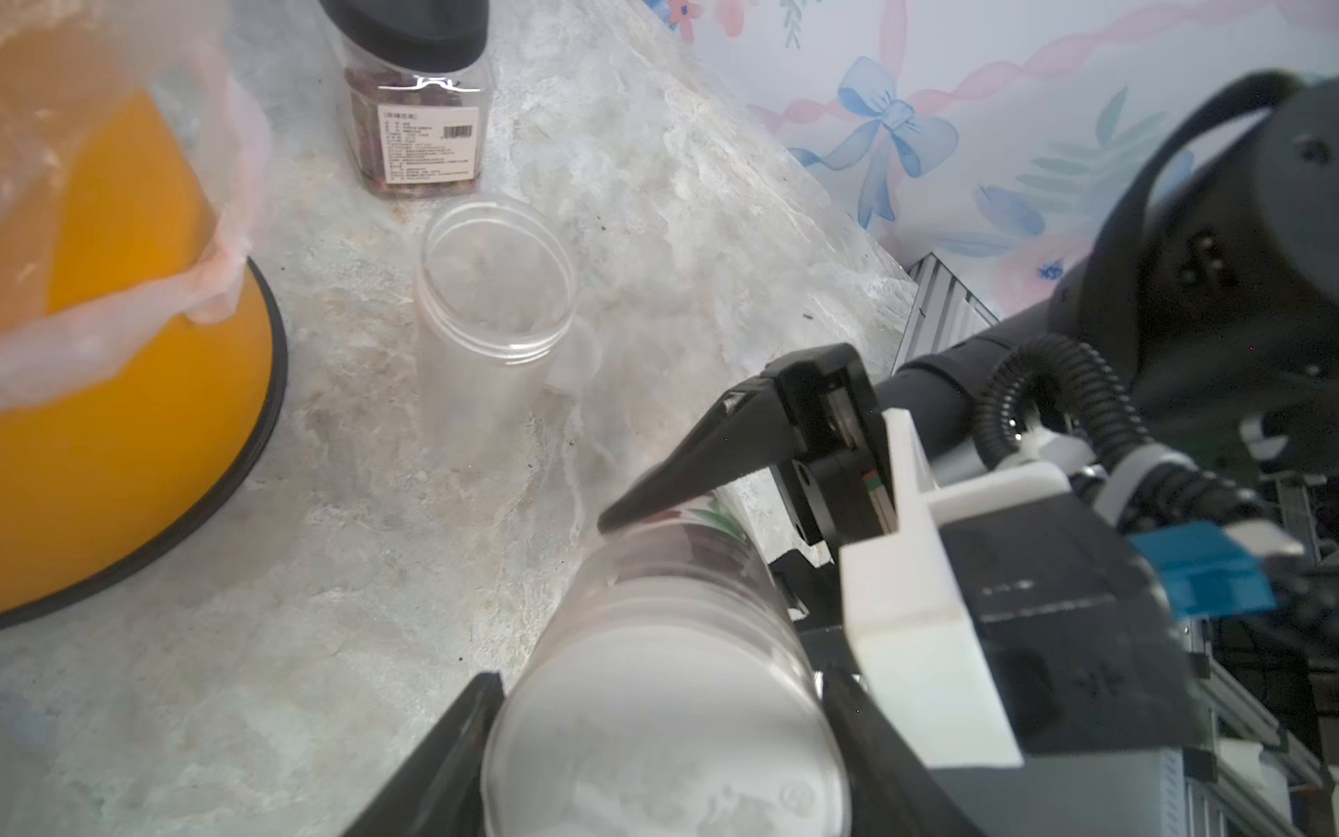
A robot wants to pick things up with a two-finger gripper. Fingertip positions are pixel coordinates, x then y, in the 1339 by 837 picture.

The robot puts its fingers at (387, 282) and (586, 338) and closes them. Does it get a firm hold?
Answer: Yes

